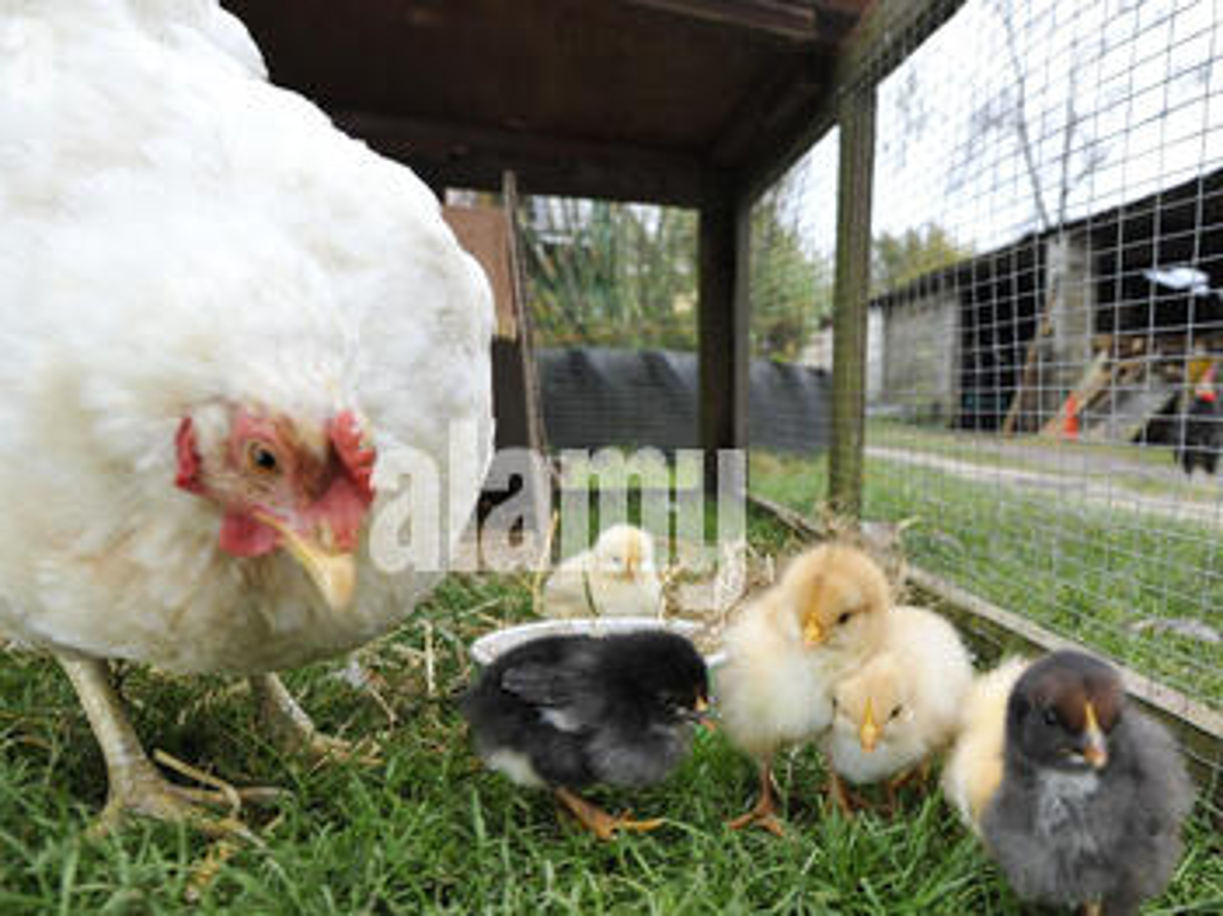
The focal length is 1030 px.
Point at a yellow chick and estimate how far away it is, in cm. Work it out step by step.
Location: (796, 656)
Endpoints: (733, 827), (851, 548)
Span in the image = √((851 − 733)² + (827 − 548)²) = 303 px
Real span ≈ 12.3 cm
Distance from the camera = focal length × real span ÷ span in the image = 1030 × 12.3 ÷ 303 = 41.8 cm
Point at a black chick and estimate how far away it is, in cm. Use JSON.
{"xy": [1085, 795], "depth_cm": 32.6}
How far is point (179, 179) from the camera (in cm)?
31.9
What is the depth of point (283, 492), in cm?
28.9
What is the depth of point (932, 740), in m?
0.404
